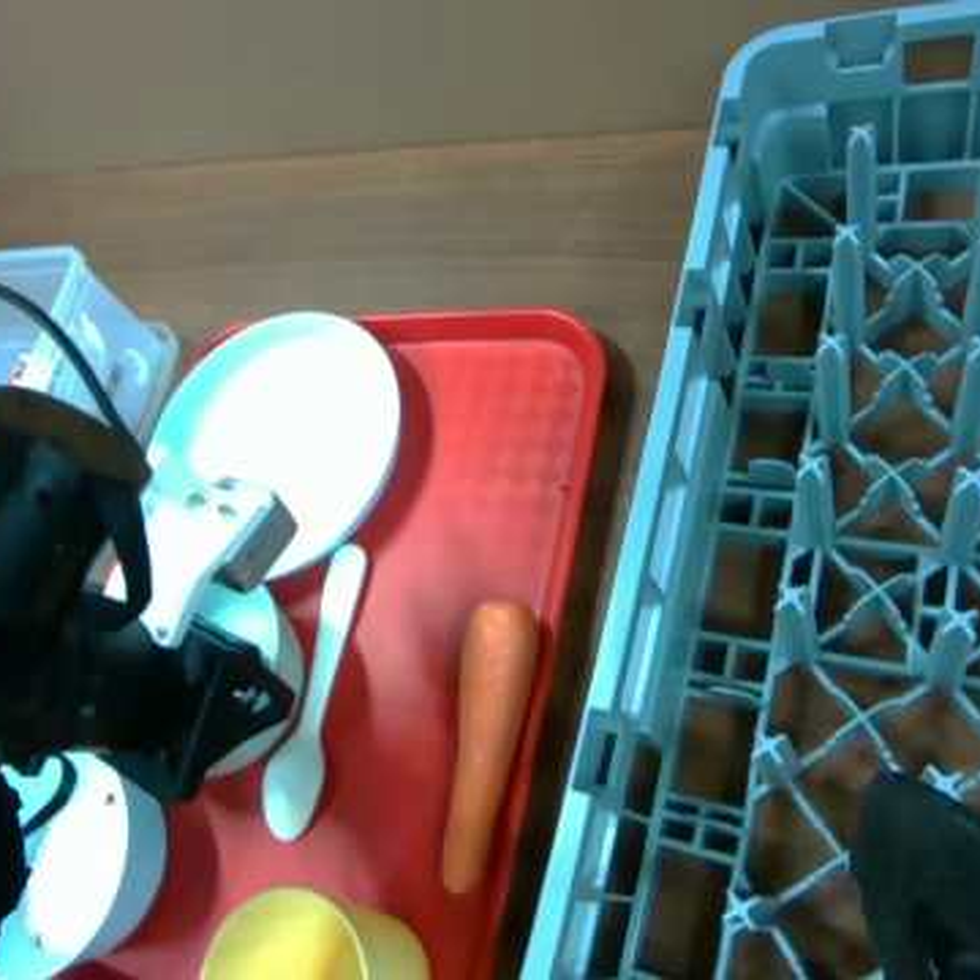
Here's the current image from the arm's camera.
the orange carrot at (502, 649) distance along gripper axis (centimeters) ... 27
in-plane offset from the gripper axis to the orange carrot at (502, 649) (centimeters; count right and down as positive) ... (3, 17)
